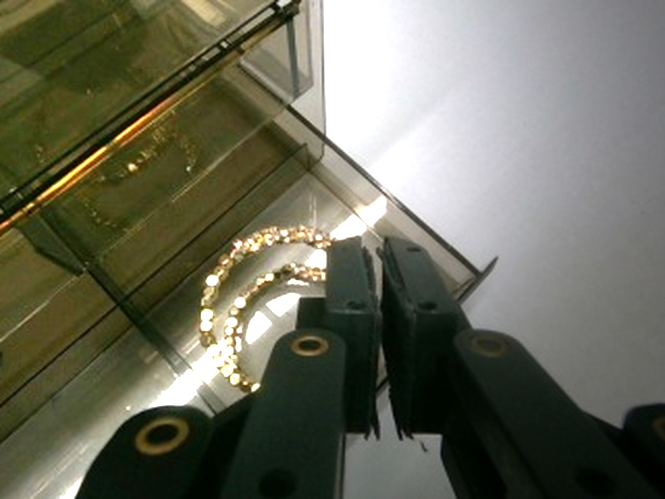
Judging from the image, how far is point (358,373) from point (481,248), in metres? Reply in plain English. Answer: That's roughly 0.091 meters.
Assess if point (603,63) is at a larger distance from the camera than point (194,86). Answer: yes
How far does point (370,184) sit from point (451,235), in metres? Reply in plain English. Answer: That's roughly 0.034 meters.
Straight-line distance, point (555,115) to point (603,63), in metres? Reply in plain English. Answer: Roughly 0.035 meters in a straight line.
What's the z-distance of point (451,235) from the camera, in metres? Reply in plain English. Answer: Maybe 0.155 meters.
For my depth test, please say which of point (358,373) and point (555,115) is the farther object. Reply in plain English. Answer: Point (555,115) is further away.
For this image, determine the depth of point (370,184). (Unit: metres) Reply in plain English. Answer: Roughly 0.161 meters.
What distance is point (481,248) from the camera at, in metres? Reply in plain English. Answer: I'd say 0.153 meters.
